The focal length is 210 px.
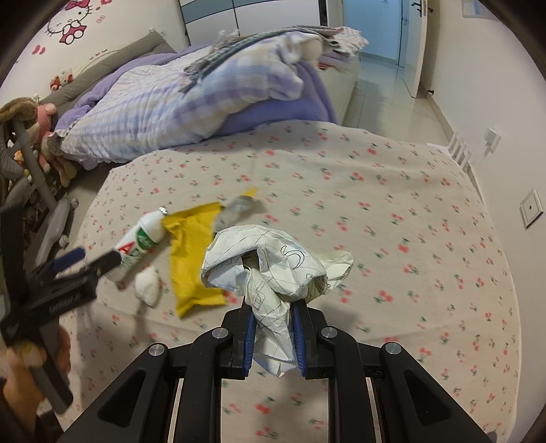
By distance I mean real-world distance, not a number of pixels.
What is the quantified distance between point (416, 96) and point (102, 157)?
2.261 metres

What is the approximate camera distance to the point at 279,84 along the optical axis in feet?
0.754

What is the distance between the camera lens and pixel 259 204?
249 mm

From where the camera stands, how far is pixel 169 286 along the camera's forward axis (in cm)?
20.7

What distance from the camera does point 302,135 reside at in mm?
290

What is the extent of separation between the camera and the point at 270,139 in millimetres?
304

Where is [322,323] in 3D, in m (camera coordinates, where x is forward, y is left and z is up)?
(0.085, -0.021, -0.036)

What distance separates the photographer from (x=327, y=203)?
241 mm

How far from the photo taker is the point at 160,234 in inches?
8.77

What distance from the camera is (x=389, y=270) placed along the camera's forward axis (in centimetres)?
19.3

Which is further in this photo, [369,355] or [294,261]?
[294,261]

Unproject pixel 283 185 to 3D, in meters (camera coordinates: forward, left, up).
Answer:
(0.262, -0.012, 0.070)

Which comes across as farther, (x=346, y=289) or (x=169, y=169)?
(x=169, y=169)

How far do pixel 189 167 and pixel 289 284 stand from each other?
0.288 meters

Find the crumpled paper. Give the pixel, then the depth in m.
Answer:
(273,261), 0.104 m

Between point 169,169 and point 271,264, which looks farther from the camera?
point 169,169

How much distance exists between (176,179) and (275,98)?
0.637ft

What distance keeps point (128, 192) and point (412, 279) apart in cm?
44.2
